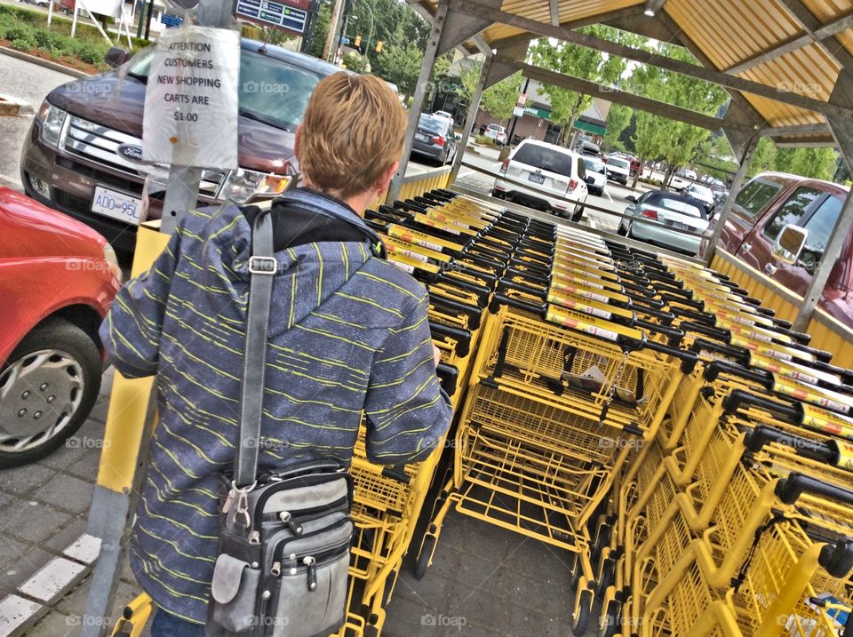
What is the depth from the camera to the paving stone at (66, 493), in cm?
355.5
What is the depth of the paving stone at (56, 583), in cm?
301.0
